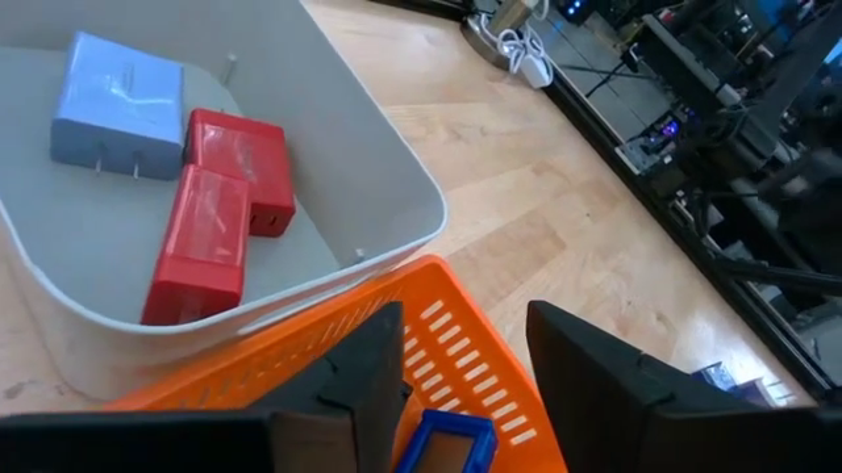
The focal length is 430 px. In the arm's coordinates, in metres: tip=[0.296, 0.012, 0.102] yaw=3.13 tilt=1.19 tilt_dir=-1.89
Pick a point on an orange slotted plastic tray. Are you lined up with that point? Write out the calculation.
Orange slotted plastic tray: pixel (453, 348)
Where the gripper would land if lowered straight down: (286, 432)
Error right in the image ≈ 0.058 m
Error up in the image ≈ 0.040 m
Image right, in the arm's axes = (cos(yaw), sin(yaw)) = (cos(3.13), sin(3.13)) = (-1.000, 0.012)
Image up, in the arm's axes = (-sin(yaw), cos(yaw)) = (-0.012, -1.000)
Move = error right × image right + error up × image up = 0.058 × (-1.000, 0.012) + 0.040 × (-0.012, -1.000) = (-0.058, -0.039) m
Goal = tip + move = (0.296, 0.012) + (-0.058, -0.039) = (0.238, -0.027) m
Distance to move = √((-0.058)² + (-0.039)²) = 0.070 m
Lined up (within 0.02 m)? 0.070 ≥ 0.02, so no
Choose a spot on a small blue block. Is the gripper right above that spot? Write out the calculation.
Small blue block: pixel (441, 444)
Where the gripper would land if lowered straight down: (286, 432)
Error right in the image ≈ 0.070 m
Error up in the image ≈ 0.004 m
Image right, in the arm's axes = (cos(yaw), sin(yaw)) = (cos(3.13), sin(3.13)) = (-1.000, 0.012)
Image up, in the arm's axes = (-sin(yaw), cos(yaw)) = (-0.012, -1.000)
Move = error right × image right + error up × image up = 0.070 × (-1.000, 0.012) + 0.004 × (-0.012, -1.000) = (-0.070, -0.003) m
Goal = tip + move = (0.296, 0.012) + (-0.070, -0.003) = (0.226, 0.009) m
Distance to move = √((-0.070)² + (-0.003)²) = 0.070 m
Lined up (within 0.02 m)? 0.070 ≥ 0.02, so no
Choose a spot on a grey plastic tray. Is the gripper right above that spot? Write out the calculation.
Grey plastic tray: pixel (394, 184)
Where the gripper would land if lowered straight down: (286, 432)
Error right in the image ≈ 0.003 m
Error up in the image ≈ 0.097 m
Image right, in the arm's axes = (cos(yaw), sin(yaw)) = (cos(3.13), sin(3.13)) = (-1.000, 0.012)
Image up, in the arm's axes = (-sin(yaw), cos(yaw)) = (-0.012, -1.000)
Move = error right × image right + error up × image up = 0.003 × (-1.000, 0.012) + 0.097 × (-0.012, -1.000) = (-0.004, -0.097) m
Goal = tip + move = (0.296, 0.012) + (-0.004, -0.097) = (0.292, -0.085) m
Distance to move = √((-0.004)² + (-0.097)²) = 0.097 m
Lined up (within 0.02 m)? 0.097 ≥ 0.02, so no
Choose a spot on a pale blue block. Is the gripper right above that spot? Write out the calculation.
Pale blue block: pixel (119, 107)
Where the gripper would land if lowered straight down: (286, 432)
Error right in the image ≈ -0.113 m
Error up in the image ≈ 0.108 m
Image right, in the arm's axes = (cos(yaw), sin(yaw)) = (cos(3.13), sin(3.13)) = (-1.000, 0.012)
Image up, in the arm's axes = (-sin(yaw), cos(yaw)) = (-0.012, -1.000)
Move = error right × image right + error up × image up = -0.113 × (-1.000, 0.012) + 0.108 × (-0.012, -1.000) = (0.112, -0.109) m
Goal = tip + move = (0.296, 0.012) + (0.112, -0.109) = (0.408, -0.097) m
Distance to move = √(0.112² + (-0.109)²) = 0.156 m
Lined up (within 0.02 m)? 0.156 ≥ 0.02, so no
